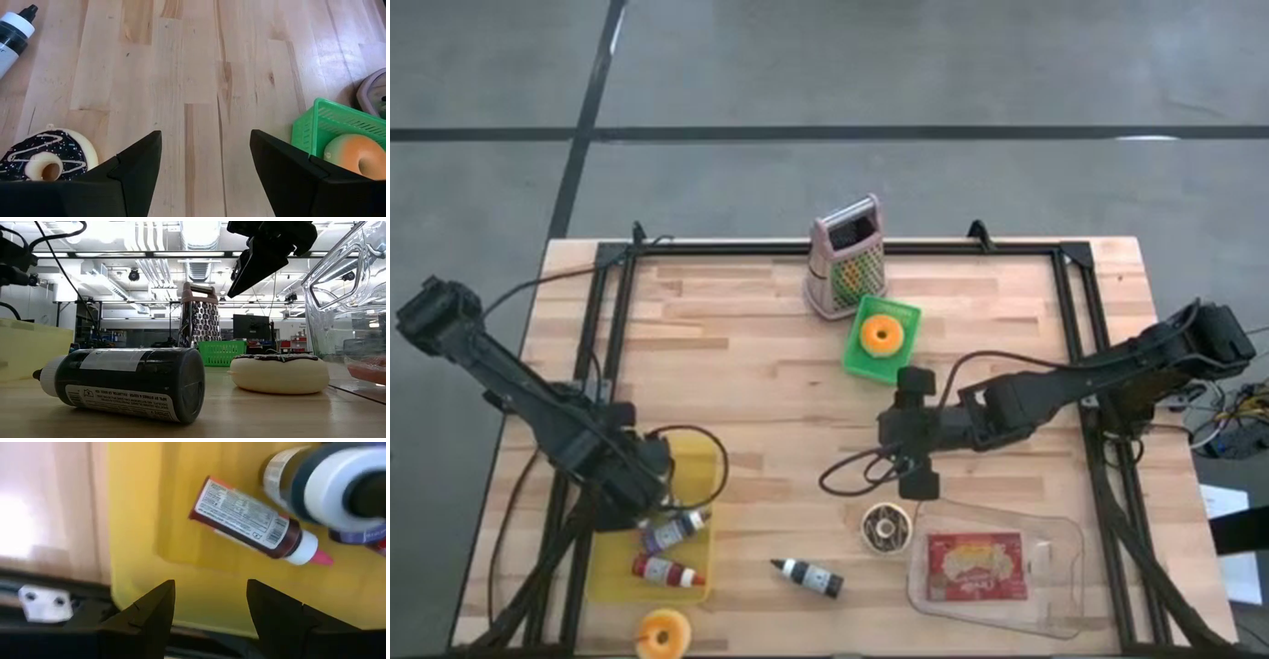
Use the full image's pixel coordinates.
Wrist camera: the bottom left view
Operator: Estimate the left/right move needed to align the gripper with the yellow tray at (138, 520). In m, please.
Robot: left 0.060 m
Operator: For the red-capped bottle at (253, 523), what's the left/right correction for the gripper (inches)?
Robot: right 1.2 in
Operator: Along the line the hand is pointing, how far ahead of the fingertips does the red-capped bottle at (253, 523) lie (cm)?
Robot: 3.4 cm
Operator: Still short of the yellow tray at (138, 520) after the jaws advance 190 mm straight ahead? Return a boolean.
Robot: false
